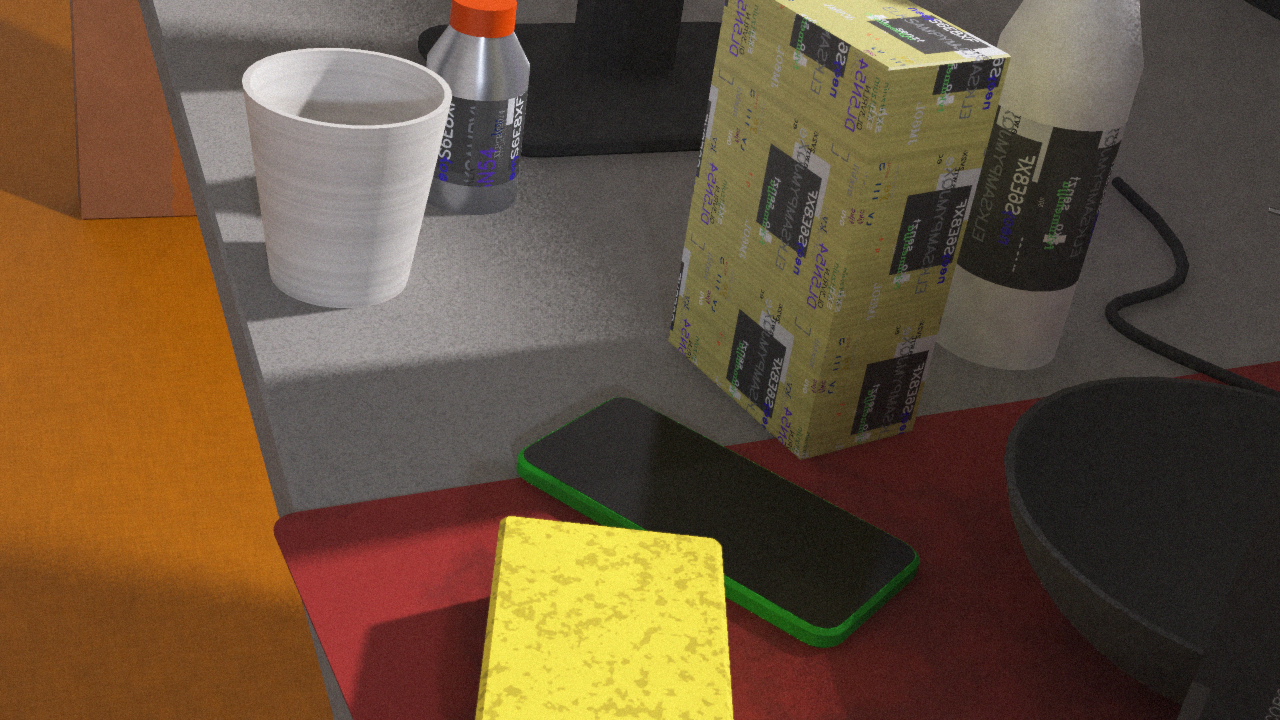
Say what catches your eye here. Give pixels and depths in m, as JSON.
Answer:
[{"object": "cup", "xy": [340, 173], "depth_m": 0.654}]

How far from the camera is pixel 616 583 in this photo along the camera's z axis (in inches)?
19.98

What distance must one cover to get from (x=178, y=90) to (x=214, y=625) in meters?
1.013

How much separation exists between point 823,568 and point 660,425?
9.7 cm

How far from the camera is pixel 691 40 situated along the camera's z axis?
1.012 metres

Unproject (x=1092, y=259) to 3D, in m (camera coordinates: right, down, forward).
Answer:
(0.231, -0.051, 0.841)

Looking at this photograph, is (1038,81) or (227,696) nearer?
(1038,81)

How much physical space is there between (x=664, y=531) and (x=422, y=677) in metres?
0.109

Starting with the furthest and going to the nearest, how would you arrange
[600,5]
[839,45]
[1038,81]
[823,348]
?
[600,5]
[1038,81]
[823,348]
[839,45]

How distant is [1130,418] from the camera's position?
0.626m

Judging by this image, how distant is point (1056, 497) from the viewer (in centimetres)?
60.2

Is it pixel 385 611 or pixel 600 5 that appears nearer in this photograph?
pixel 385 611

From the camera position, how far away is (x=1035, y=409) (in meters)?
0.595

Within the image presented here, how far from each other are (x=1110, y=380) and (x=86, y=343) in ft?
5.993

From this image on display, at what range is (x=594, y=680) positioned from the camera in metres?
0.469

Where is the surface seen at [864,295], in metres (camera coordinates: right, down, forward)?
(0.083, -0.024, 0.612)

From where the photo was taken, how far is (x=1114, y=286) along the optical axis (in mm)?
817

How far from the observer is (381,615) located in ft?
1.743
